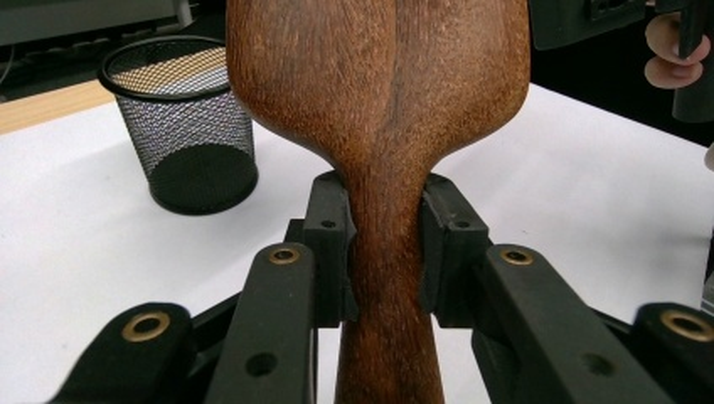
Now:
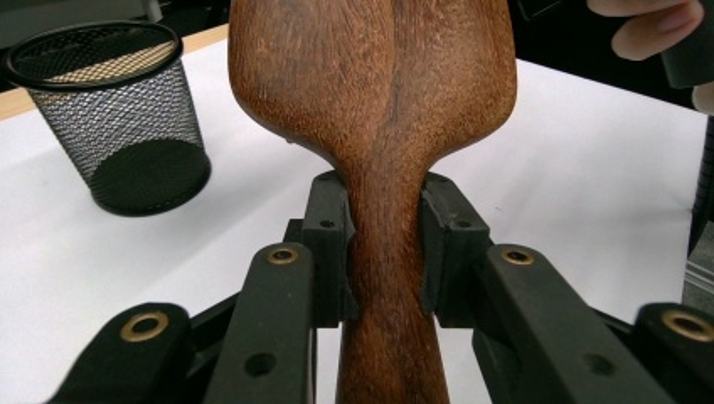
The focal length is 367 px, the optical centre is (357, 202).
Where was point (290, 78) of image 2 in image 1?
moved
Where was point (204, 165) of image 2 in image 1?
[252, 172]
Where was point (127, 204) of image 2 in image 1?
[183, 203]
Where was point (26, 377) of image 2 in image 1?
hidden
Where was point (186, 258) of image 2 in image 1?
[235, 257]
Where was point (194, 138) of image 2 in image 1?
[244, 146]
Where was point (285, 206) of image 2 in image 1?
hidden
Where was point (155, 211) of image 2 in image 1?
[208, 211]
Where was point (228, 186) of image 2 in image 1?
[273, 192]
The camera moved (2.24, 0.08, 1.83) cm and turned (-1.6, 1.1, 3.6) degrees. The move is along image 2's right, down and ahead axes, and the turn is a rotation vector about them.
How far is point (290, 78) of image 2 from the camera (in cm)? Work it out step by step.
In image 1: it moved, so can't triangulate
Estimated depth ≈ 8.4 cm
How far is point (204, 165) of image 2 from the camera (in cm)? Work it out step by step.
In image 1: (252, 172)
Lens distortion: small
With the camera's turn undone = (252, 172) rotated by (1.6, -1.1, -3.6) degrees = (242, 168)
Disparity in x = 242 − 204 = 38 px
Pixels from centre = 242 − 357 = -115 px
Depth = (focal length × move right − pixels from centre × move ahead) / disparity = (367 × 2.24 − (-115) × 1.83) / 38 = (822.08 − (-210.45)) / 38 = 1032.53 / 38 = 27.2 cm
